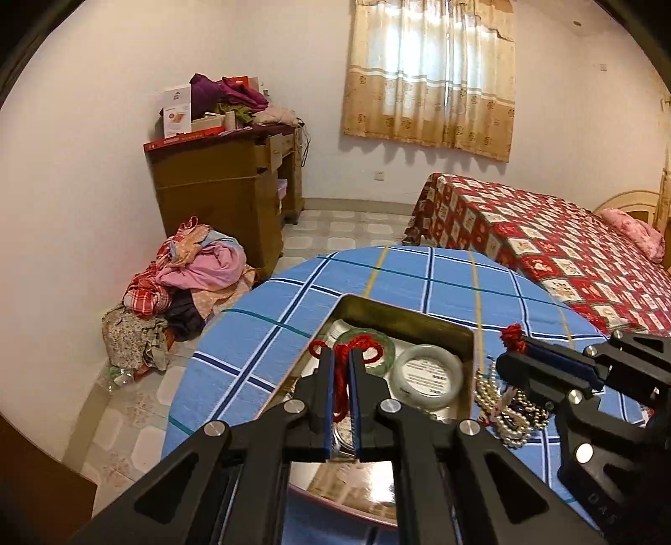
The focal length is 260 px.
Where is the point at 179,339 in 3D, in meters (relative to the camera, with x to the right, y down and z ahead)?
(-0.722, 0.229, 0.996)

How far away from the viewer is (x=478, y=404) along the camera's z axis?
8.41 inches

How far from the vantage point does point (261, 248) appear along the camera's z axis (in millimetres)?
1216

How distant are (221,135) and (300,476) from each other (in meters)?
1.132

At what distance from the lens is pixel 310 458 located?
0.066 metres

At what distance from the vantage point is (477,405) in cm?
21.4

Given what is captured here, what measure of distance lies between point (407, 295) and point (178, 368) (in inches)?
38.85

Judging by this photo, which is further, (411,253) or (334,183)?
(334,183)

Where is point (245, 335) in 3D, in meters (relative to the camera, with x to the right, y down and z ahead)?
(-0.103, 0.051, 0.270)

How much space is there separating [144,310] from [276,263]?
815 mm

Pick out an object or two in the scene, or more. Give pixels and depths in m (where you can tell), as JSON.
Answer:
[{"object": "open tin box", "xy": [403, 312], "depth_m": 0.263}, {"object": "red knotted cord", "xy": [356, 342]}, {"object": "wooden cabinet", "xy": [223, 189], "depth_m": 1.020}, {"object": "red patterned cover", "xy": [545, 242], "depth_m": 0.554}, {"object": "white bangle", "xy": [427, 374]}, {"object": "green bangle", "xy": [388, 347]}]

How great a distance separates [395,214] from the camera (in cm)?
227.7

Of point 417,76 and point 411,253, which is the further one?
point 417,76

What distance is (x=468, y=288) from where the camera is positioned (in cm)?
35.8

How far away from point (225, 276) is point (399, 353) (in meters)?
0.947

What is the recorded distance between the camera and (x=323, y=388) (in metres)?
0.088

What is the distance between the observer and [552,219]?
0.819 metres

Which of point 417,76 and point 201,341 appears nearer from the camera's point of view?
point 201,341
